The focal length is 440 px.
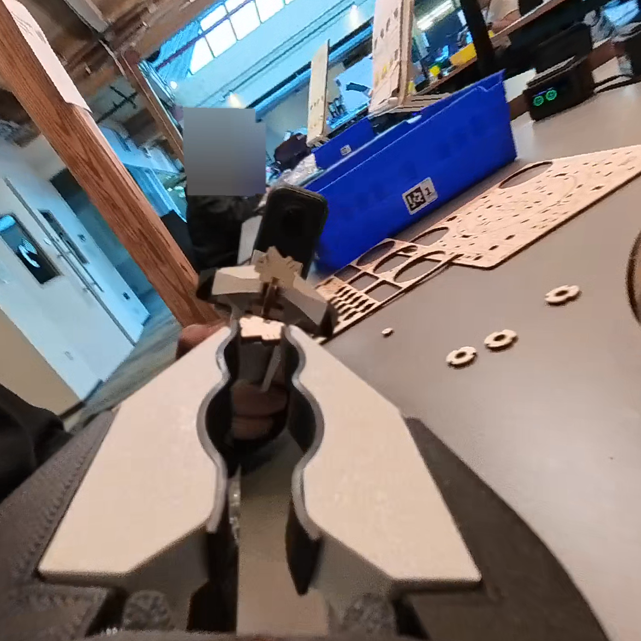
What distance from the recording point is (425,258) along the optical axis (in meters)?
0.475

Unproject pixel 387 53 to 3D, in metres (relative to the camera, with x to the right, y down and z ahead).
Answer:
(0.169, -0.729, 1.348)

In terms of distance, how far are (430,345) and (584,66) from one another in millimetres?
587

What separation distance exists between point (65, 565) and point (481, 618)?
0.192ft

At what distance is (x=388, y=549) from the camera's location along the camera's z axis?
6.6 centimetres

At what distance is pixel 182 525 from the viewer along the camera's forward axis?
6.5 centimetres

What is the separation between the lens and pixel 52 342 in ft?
13.126

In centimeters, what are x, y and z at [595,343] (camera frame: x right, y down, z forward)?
(13.7, 1.4, 24.5)

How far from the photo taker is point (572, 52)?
2.390 feet

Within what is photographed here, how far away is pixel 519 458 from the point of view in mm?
201

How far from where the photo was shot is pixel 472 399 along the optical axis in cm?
25.1

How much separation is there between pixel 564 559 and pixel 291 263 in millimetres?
143

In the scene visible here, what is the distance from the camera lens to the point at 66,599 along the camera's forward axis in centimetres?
5.2

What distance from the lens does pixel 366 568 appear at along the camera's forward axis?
0.063 m

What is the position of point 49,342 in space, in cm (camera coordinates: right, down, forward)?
(-264.3, 22.1, 394.8)
